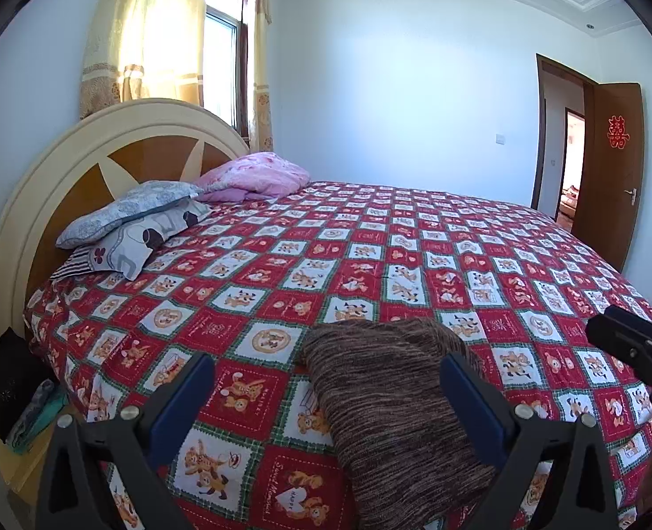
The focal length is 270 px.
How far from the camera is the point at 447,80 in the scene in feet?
5.34

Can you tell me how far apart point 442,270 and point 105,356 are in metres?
0.59

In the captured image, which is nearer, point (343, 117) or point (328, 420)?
point (328, 420)

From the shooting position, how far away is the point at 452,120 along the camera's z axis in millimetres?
1759

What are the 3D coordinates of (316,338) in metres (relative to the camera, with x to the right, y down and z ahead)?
(-0.011, 0.082, 0.296)

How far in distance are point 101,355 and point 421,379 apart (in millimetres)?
398

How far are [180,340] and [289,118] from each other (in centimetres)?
212.3

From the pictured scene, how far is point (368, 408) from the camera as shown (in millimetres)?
205

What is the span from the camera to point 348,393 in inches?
8.79

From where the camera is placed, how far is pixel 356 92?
1.81 metres

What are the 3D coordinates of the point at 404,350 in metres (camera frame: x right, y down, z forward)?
(0.083, 0.090, 0.270)

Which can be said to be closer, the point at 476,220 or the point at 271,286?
the point at 271,286

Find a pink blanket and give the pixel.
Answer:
(255, 176)

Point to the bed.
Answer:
(421, 248)

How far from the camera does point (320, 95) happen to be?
186.7cm

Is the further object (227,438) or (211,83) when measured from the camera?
(211,83)

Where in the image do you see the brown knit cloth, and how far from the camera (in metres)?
[390, 403], 0.209 metres

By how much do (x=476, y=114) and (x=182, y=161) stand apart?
6.865ft

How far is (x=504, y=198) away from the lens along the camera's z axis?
188.9 centimetres

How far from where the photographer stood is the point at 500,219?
0.87 metres
